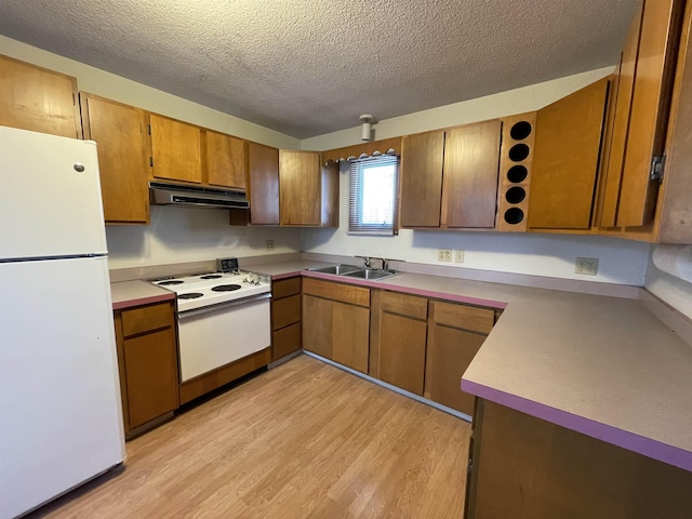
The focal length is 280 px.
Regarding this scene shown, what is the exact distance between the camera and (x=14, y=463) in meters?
1.19

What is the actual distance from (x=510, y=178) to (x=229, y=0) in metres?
1.92

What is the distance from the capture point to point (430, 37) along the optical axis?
5.00 ft

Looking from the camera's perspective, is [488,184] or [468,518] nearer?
[468,518]

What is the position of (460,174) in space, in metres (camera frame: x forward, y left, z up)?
(2.06, -0.85, 0.63)

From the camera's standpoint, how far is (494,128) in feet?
6.23

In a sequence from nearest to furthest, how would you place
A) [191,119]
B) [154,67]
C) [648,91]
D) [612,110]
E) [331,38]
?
[648,91] < [612,110] < [331,38] < [154,67] < [191,119]

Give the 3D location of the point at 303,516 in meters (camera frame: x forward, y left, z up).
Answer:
(1.31, 0.20, -1.22)

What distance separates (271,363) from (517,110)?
294cm

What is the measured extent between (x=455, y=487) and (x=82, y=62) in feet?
11.3

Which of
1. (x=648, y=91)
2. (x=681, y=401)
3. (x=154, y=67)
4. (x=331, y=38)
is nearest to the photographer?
(x=681, y=401)

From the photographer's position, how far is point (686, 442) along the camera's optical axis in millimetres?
597

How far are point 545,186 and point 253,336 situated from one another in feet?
7.80

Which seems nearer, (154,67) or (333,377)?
(154,67)

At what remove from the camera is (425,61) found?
175 centimetres

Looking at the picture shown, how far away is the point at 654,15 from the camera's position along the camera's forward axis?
33.7 inches

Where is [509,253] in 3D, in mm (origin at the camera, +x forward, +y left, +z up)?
(2184, -1288, 47)

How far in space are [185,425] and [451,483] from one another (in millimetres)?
1698

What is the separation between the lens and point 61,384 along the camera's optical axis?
50.6 inches

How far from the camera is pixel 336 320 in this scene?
8.43 ft

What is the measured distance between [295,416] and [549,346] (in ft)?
5.44

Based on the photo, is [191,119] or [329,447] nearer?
[329,447]

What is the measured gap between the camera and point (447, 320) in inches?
75.9
